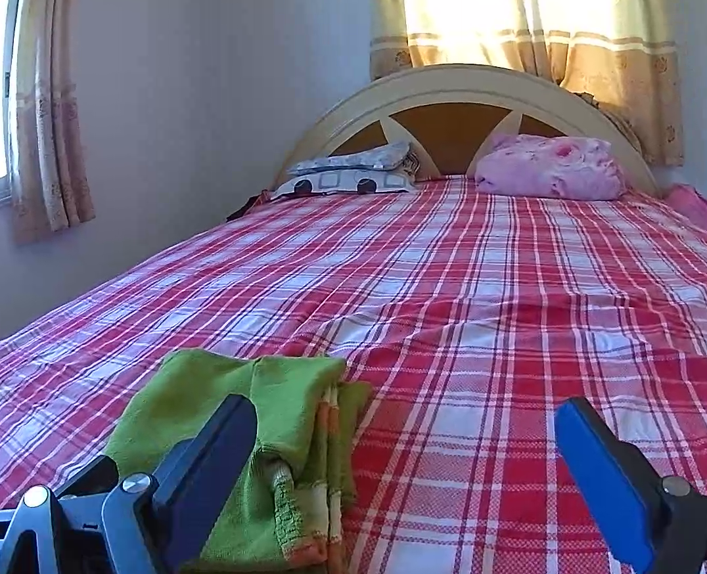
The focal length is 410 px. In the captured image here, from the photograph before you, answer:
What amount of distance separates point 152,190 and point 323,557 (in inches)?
78.09

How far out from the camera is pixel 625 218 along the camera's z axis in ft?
3.058

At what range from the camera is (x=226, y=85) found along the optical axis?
2.048 meters

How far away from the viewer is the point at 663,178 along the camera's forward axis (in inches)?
55.89

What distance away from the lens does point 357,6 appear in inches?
65.83

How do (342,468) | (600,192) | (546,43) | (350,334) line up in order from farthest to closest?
(546,43) > (600,192) > (350,334) > (342,468)

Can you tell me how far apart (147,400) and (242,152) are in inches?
80.90

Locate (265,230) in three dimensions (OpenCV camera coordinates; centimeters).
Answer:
(-26.5, -16.9, 118.7)

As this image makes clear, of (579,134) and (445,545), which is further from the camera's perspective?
(579,134)

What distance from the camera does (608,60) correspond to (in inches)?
53.20

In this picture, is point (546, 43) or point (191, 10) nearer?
point (546, 43)

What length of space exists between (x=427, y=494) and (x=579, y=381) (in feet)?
0.694

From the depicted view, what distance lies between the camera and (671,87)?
48.49 inches

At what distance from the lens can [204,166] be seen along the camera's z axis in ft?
6.998

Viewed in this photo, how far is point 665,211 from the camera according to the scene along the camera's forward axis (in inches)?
40.14

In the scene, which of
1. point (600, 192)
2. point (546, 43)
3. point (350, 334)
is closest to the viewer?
point (350, 334)

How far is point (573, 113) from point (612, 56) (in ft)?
1.273

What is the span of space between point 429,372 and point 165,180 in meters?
1.901

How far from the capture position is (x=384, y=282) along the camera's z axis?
26.96 inches

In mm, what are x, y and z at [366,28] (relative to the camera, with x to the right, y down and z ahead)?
(29, -1275, 1706)

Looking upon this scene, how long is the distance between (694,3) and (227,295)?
232.1 cm

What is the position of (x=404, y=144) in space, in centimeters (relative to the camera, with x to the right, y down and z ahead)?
(22.0, -64.4, 174.1)
